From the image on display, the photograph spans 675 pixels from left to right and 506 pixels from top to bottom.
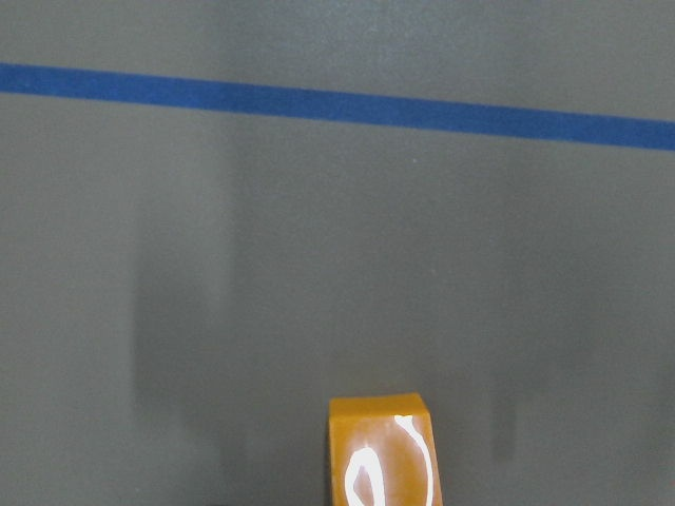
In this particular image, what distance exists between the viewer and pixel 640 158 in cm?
16.6

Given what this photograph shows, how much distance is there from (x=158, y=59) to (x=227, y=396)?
0.383ft

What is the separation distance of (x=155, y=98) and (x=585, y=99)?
0.478ft

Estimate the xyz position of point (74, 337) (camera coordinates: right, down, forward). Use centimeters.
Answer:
(-9.0, 2.9, 16.6)

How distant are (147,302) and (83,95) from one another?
7.3 cm

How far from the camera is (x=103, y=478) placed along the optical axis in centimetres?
16.7

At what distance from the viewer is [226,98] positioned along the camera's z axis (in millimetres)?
165

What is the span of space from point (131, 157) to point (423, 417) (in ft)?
0.42

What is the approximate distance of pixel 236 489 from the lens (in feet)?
0.55

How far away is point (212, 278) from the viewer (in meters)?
0.17

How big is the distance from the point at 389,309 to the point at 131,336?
0.291 feet

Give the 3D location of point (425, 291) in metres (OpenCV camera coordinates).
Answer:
(0.030, 0.014, 0.167)

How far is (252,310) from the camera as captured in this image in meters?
0.17

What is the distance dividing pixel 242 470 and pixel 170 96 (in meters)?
0.13

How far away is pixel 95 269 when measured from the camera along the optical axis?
0.17 meters

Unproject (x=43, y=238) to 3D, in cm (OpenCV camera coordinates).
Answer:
(-10.0, -0.4, 16.5)

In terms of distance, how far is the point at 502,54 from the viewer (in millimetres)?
165

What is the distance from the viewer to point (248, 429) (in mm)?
168
